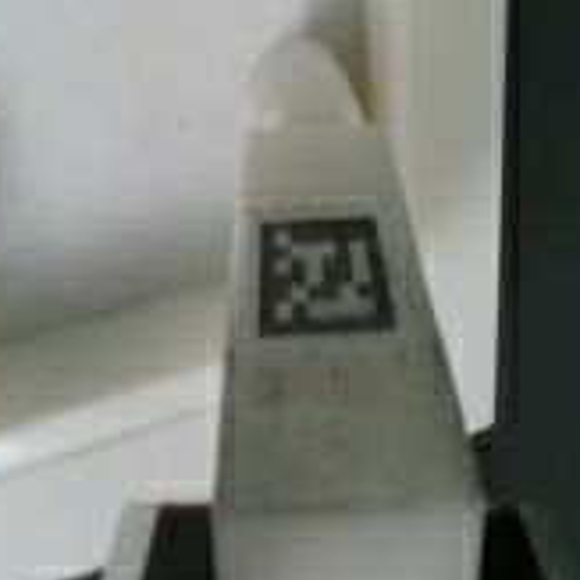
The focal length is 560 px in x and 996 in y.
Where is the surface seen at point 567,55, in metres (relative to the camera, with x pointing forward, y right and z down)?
(0.158, 0.079, -0.037)

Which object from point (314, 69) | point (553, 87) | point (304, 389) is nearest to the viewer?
point (304, 389)

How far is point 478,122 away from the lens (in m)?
0.130

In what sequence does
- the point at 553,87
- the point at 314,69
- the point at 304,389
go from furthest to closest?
the point at 553,87
the point at 314,69
the point at 304,389

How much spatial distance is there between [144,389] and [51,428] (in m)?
0.023

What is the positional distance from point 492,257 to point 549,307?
0.050 m

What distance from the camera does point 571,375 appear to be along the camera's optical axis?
187 millimetres

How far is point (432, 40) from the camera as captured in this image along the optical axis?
0.408 feet

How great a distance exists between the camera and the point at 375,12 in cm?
13.3

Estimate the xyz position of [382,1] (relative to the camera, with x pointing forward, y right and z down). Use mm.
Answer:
(128, 21, -37)

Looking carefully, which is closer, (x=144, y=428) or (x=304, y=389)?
(x=304, y=389)

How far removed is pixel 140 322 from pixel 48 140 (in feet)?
0.117

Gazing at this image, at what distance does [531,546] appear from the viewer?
0.080 meters

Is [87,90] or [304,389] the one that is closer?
[304,389]

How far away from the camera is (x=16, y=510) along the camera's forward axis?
145 millimetres

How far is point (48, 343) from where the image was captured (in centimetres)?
15.8

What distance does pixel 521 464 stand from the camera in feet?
0.637

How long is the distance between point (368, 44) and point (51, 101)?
8.2cm

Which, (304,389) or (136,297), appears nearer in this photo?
(304,389)

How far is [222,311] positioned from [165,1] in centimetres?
4.8

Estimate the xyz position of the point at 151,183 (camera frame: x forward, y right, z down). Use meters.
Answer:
(0.153, -0.038, -0.016)

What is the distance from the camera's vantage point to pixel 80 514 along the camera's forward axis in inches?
5.81
